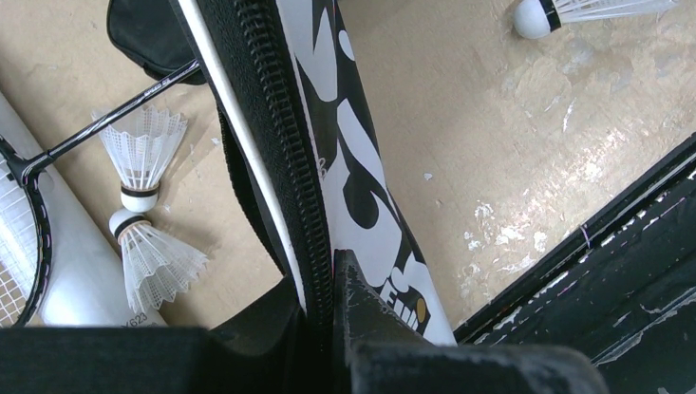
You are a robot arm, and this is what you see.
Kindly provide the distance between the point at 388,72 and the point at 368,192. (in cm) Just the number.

13.5

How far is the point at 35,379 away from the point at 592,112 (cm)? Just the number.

30.4

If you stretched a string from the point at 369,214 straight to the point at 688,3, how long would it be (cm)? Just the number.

24.5

